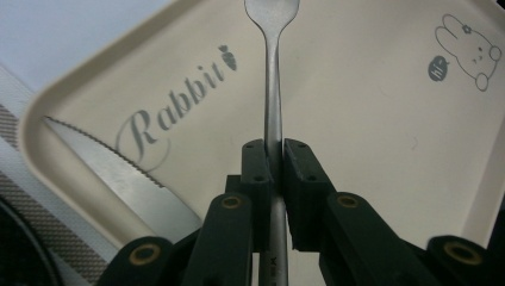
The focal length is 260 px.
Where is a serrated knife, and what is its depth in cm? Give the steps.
Position in the image: (173, 221)
Edges: (110, 186), (131, 162)
Size in the image = sqrt((131 - 110)^2 + (186 - 162)^2) = 32 px
Real size: about 1.6 cm
Depth = focal length * real size / size in the image = 260 * 1.6 / 32 = 13.0 cm
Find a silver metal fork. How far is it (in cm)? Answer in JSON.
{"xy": [272, 13], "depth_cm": 11.2}
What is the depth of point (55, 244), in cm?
12.7
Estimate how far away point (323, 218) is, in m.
0.072
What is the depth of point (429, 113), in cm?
21.5
